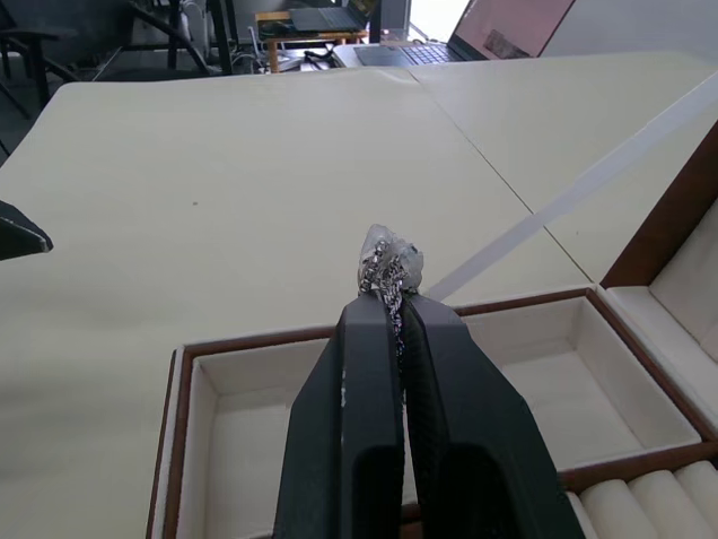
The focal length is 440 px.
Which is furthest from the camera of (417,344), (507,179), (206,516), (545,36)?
(545,36)

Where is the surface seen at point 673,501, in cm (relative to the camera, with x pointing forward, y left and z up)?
(11.8, -8.5, -6.3)

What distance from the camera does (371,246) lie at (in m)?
0.119

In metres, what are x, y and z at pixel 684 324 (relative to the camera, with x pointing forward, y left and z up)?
(0.167, -0.125, -0.021)

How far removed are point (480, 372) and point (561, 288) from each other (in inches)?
4.86

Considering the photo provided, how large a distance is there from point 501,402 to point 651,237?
0.454 ft

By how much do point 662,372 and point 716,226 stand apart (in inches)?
2.18

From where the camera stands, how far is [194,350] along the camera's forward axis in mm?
151

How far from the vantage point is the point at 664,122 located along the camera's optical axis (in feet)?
0.426

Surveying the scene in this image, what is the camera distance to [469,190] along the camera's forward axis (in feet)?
1.089

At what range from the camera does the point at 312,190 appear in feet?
1.072

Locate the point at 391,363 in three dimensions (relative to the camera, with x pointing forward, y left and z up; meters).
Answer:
(0.069, -0.005, -0.015)

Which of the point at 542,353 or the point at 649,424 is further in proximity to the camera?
the point at 542,353

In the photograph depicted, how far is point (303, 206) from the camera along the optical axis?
0.311 metres

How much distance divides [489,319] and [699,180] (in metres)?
0.086

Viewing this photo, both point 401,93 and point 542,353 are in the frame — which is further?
point 401,93

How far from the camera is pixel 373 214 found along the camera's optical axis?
305 millimetres

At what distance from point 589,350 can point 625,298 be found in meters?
0.026

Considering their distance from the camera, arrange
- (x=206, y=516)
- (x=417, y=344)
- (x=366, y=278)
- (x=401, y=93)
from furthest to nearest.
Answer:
(x=401, y=93)
(x=206, y=516)
(x=366, y=278)
(x=417, y=344)

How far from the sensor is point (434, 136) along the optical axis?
0.401 metres

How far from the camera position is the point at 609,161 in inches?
5.39

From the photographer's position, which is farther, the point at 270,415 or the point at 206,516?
the point at 270,415

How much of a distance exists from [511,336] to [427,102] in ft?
1.137
